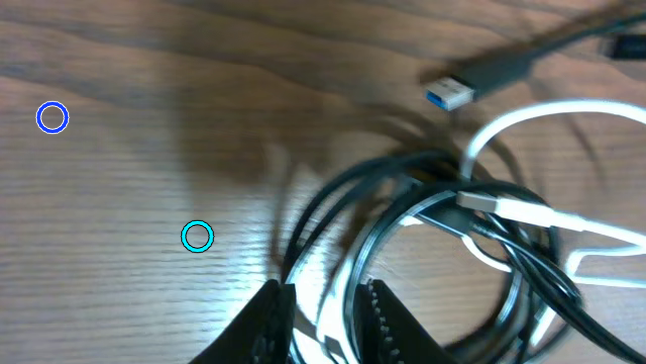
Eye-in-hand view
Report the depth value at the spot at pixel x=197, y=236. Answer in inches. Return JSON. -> {"estimate_in": 5.0}
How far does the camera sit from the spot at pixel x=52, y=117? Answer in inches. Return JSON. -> {"estimate_in": 4.3}
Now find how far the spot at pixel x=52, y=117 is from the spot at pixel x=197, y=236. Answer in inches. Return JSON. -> {"estimate_in": 2.5}
